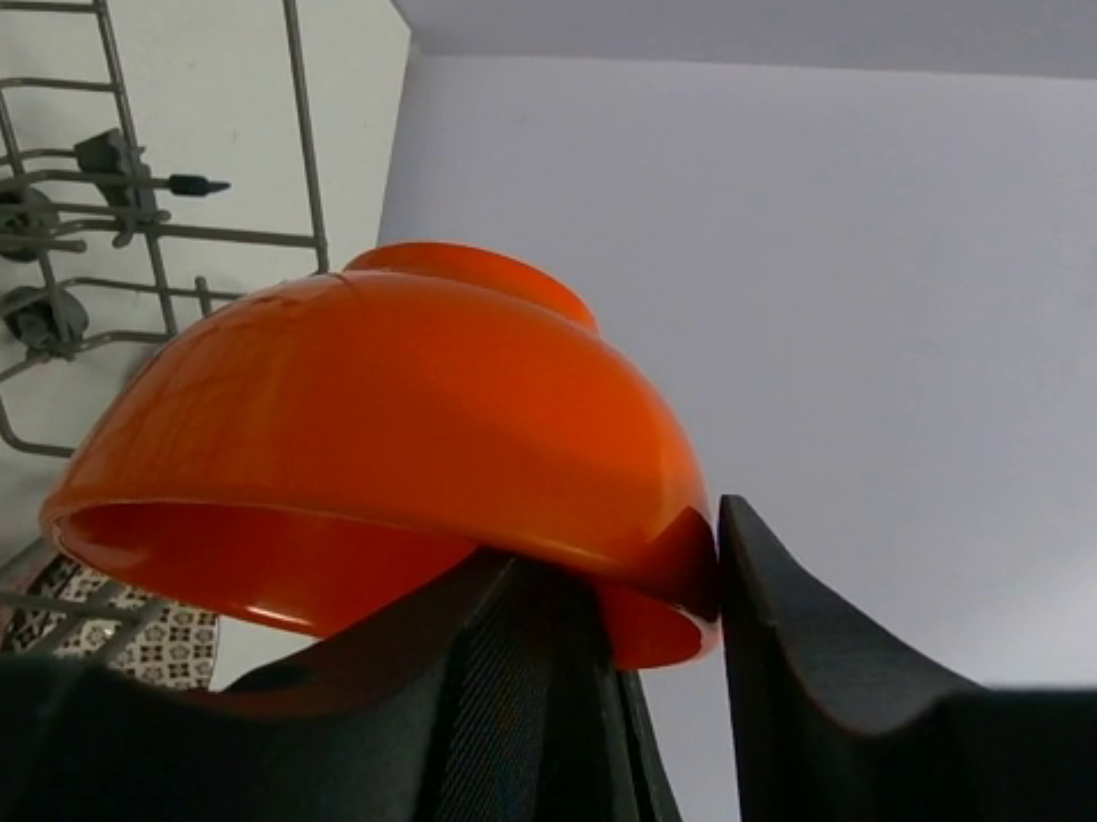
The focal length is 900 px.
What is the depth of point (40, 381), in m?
0.427
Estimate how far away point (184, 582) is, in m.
0.178
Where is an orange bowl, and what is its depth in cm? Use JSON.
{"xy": [408, 411], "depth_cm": 10.7}
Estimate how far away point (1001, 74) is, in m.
0.788
